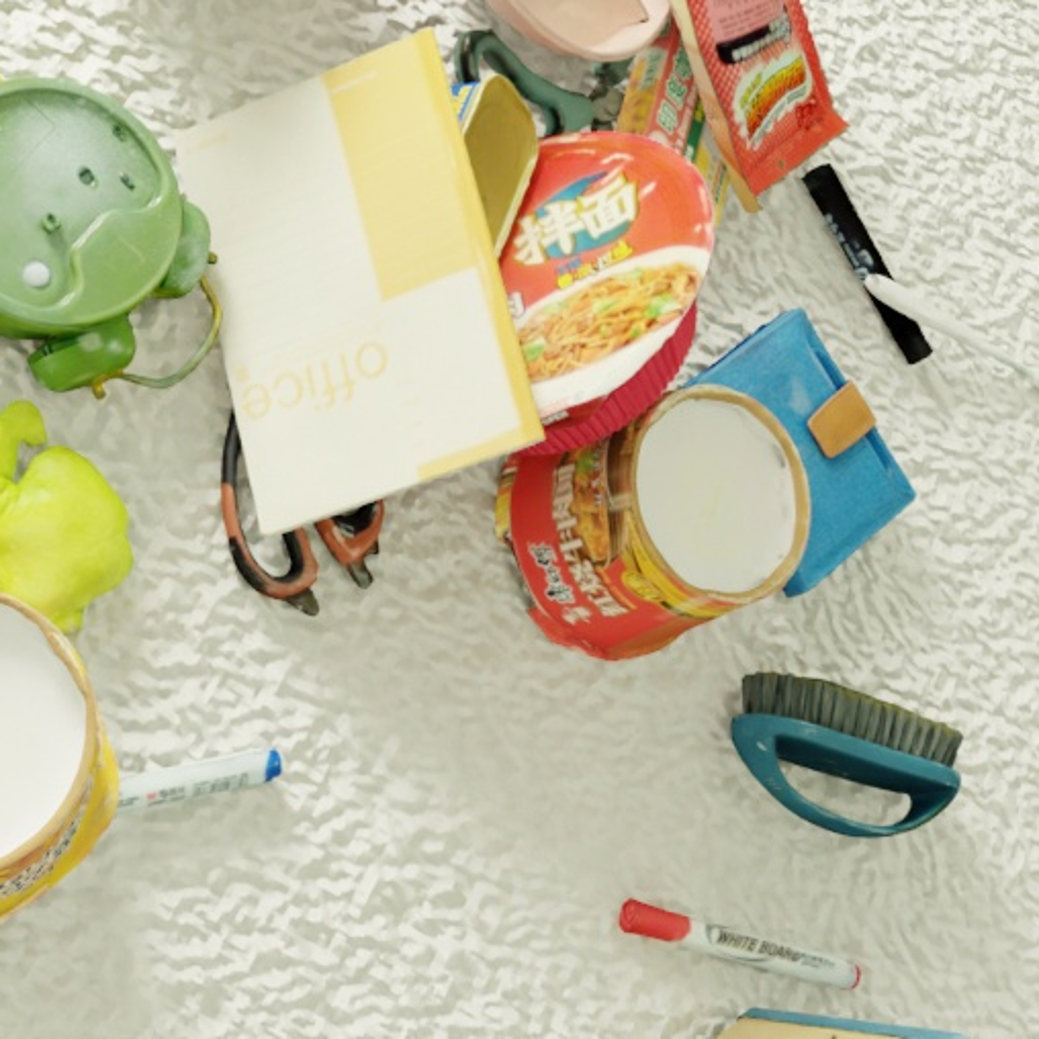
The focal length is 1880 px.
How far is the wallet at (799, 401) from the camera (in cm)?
104.6
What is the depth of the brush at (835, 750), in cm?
99.4
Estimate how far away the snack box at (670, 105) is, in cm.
107.0
